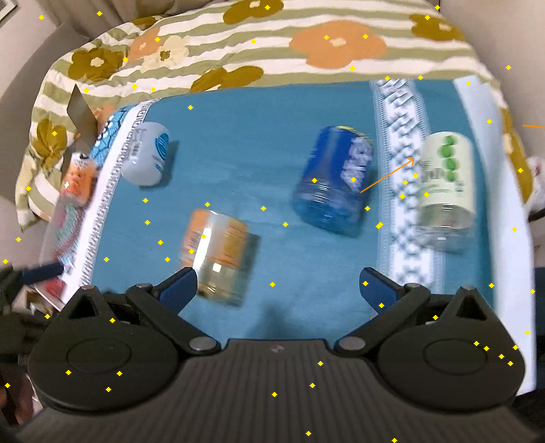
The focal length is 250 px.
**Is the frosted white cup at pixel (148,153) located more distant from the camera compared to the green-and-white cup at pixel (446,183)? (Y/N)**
Y

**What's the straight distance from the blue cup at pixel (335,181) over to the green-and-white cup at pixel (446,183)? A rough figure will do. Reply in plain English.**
The straight-line distance between the blue cup at pixel (335,181) and the green-and-white cup at pixel (446,183) is 10 centimeters.

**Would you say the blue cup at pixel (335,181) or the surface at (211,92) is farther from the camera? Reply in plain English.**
In this photo, of the blue cup at pixel (335,181) and the surface at (211,92), the more distant one is the surface at (211,92).

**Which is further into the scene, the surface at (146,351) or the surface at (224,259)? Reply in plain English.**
Between the surface at (224,259) and the surface at (146,351), the one that lies farther from the camera is the surface at (224,259).

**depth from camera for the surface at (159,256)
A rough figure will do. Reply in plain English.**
In this image, the depth of the surface at (159,256) is roughly 29 centimeters.

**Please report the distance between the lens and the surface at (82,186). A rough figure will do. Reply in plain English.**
The camera depth at the surface at (82,186) is 34 centimeters.

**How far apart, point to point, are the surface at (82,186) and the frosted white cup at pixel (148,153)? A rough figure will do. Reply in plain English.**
The surface at (82,186) and the frosted white cup at pixel (148,153) are 17 centimeters apart.

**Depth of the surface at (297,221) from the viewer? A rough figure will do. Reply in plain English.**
The distance from the camera to the surface at (297,221) is 27 centimeters.

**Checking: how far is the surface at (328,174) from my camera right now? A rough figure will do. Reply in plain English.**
The camera depth at the surface at (328,174) is 22 centimeters.

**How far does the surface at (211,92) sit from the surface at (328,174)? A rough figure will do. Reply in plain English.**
From the surface at (328,174) to the surface at (211,92) it is 29 centimeters.

